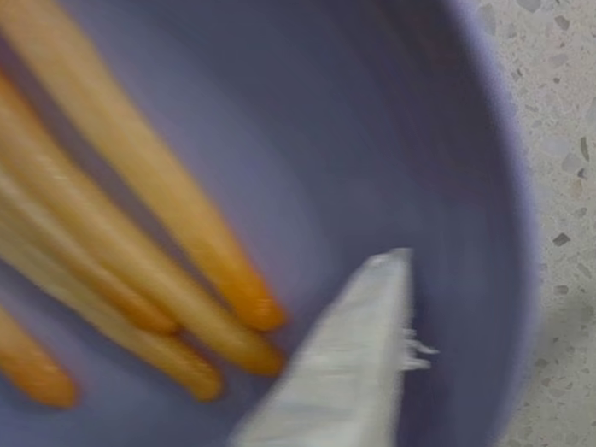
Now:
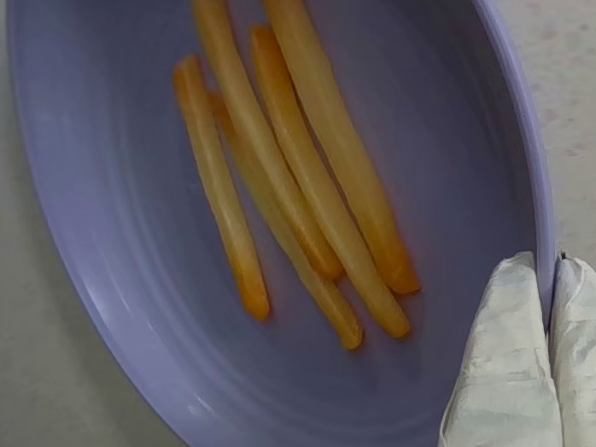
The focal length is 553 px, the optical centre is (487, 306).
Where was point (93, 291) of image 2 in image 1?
out of view
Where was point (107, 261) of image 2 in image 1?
out of view
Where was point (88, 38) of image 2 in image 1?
out of view
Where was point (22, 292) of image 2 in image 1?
out of view
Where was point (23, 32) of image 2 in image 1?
out of view
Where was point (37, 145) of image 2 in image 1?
out of view
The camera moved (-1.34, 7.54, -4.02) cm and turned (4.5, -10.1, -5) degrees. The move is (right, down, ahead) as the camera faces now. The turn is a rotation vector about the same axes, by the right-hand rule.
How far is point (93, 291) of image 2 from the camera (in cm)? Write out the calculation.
In image 1: out of view, so can't triangulate
Estimated depth ≈ 19.6 cm
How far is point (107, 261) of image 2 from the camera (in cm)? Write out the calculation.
In image 1: out of view, so can't triangulate
Estimated depth ≈ 19.9 cm
